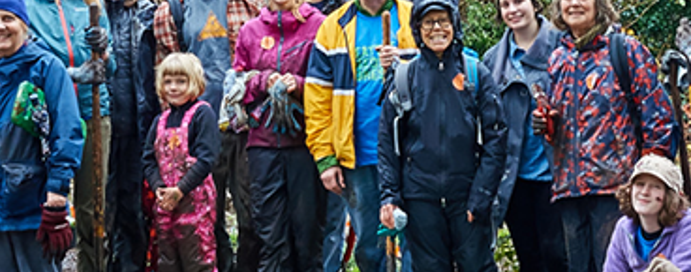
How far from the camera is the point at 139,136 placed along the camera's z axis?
688 cm

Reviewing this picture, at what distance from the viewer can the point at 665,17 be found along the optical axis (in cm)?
1768

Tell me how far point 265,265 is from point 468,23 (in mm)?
7815

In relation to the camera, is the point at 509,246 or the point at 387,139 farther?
the point at 509,246

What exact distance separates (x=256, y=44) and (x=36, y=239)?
5.42 feet

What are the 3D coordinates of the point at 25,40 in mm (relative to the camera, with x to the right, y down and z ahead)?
(-1680, -504, 5937)

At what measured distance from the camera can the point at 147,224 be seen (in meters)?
6.89

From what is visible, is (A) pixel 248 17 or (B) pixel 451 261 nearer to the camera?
(B) pixel 451 261

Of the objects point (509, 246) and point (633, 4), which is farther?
point (633, 4)

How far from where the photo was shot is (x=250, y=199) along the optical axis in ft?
21.6

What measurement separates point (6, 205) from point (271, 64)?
1.66 meters

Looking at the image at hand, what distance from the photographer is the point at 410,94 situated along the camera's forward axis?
5707 millimetres

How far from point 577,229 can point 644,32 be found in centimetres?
1304

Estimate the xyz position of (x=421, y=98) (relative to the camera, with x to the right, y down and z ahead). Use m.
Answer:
(0.39, -0.19, 5.69)

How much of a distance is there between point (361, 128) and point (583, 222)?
54.4 inches

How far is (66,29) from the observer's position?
6592mm

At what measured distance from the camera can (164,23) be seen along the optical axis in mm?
6944

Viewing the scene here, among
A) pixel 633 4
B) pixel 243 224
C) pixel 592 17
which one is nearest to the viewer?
pixel 592 17

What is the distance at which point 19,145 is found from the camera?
582cm

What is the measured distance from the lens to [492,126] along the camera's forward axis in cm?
565

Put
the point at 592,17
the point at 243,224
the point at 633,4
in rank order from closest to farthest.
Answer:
the point at 592,17 → the point at 243,224 → the point at 633,4

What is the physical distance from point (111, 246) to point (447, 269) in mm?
2273

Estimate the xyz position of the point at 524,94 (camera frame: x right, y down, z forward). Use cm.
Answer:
(97, -22, 593)
